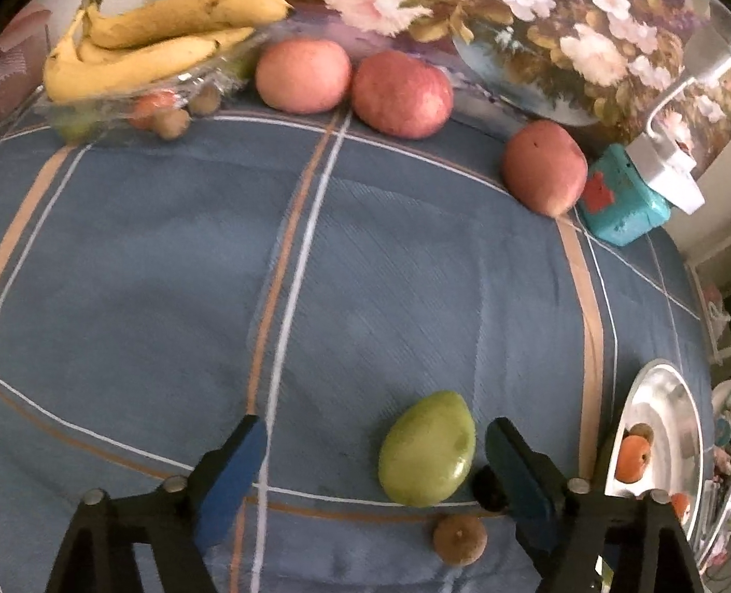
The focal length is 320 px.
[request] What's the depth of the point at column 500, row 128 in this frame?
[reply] 26.9 centimeters or so.
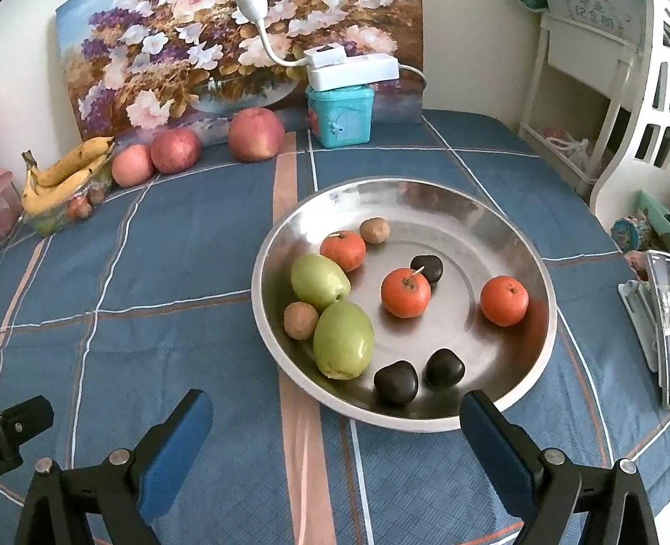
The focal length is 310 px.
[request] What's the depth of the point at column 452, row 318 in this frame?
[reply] 22.3 centimeters or so.
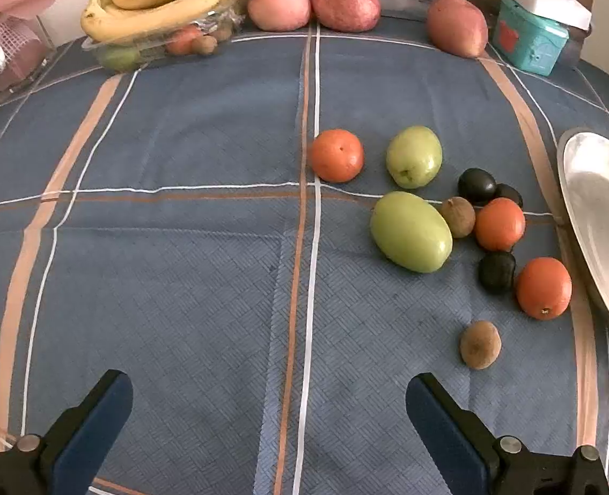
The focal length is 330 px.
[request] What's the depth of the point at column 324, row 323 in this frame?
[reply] 18.0 centimeters or so.
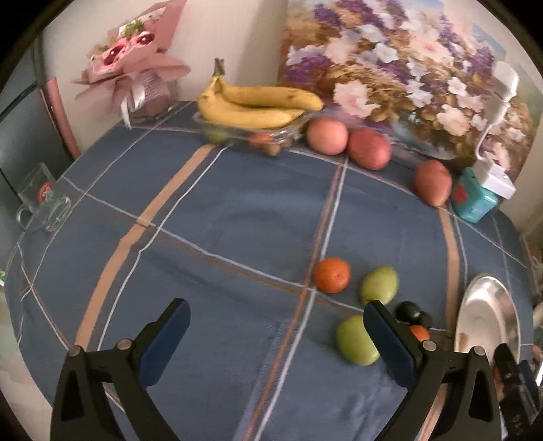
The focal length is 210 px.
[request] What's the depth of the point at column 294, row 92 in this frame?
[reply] 26.8 centimeters or so.
